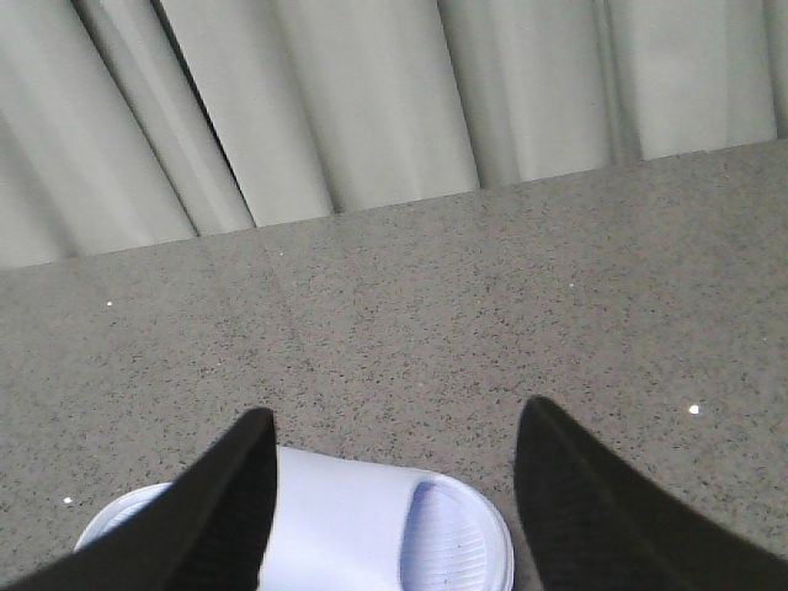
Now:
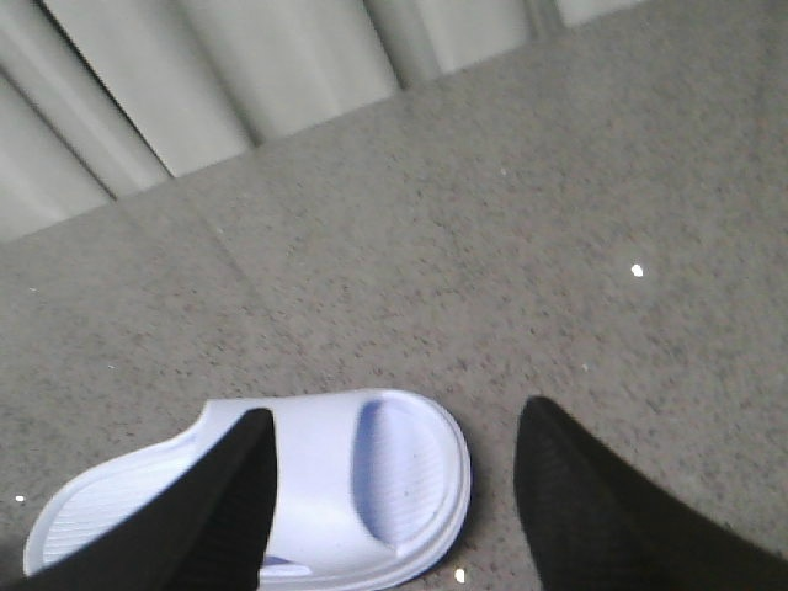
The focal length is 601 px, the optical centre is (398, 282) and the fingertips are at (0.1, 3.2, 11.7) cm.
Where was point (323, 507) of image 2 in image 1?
[369, 576]
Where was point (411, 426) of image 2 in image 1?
[459, 516]
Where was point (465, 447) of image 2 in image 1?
[511, 548]
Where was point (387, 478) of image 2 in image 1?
[429, 562]
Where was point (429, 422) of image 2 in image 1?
[477, 516]
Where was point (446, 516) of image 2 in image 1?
out of view
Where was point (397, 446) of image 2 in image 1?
[442, 533]
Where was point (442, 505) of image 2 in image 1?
out of view
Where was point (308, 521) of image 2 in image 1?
[353, 585]
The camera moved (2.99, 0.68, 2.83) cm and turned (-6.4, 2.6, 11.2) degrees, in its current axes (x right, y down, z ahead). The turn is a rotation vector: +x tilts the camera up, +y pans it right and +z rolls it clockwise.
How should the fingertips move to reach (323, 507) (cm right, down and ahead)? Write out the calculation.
Match in image 1: (369, 576)
Lens distortion: small
Corrected for the turn = (369, 576) rotated by (6.4, -2.6, -11.2) degrees = (393, 500)
Disparity in x = 393 − 323 = 70 px
Pixels from centre = 393 − 398 = -5 px
Depth = (focal length × move right − pixels from centre × move ahead) ÷ disparity = (601 × 2.99 − (-5) × 2.83) ÷ 70 = (1796.99 − (-14.15)) ÷ 70 = 1811.14 ÷ 70 = 25.9 cm
Right of the camera = (x − centre x) × depth ÷ focal length = (323 − 398) × 25.9 ÷ 601 = -3.2 cm
Down from the camera = (y − centre y) × depth ÷ focal length = (507 − 282) × 25.9 ÷ 601 = 9.7 cm
From the fingertips = (right, down, depth) − fingertips = (-3.2, 9.7, 25.9) − (0.1, 3.2, 11.7) = (-3.3, 6.5, 14.2) cm
Between the fingers? no
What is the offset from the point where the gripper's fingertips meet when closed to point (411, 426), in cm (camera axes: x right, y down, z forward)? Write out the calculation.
Match in image 1: (459, 516)
Lens distortion: small
Corrected for the turn = (459, 516) rotated by (6.4, -2.6, -11.2) degrees = (466, 428)
Disparity in x = 466 − 411 = 55 px
Pixels from centre = 466 − 398 = 68 px
Depth = (focal length × move right − pixels from centre × move ahead) ÷ disparity = (601 × 2.99 − 68 × 2.83) ÷ 55 = (1796.99 − 192.44) ÷ 55 = 1604.55 ÷ 55 = 29.2 cm
Right of the camera = (x − centre x) × depth ÷ focal length = (411 − 398) × 29.2 ÷ 601 = 0.6 cm
Down from the camera = (y − centre y) × depth ÷ focal length = (426 − 282) × 29.2 ÷ 601 = 7.0 cm
From the fingertips = (right, down, depth) − fingertips = (0.6, 7.0, 29.2) − (0.1, 3.2, 11.7) = (0.5, 3.8, 17.5) cm
Between the fingers? no
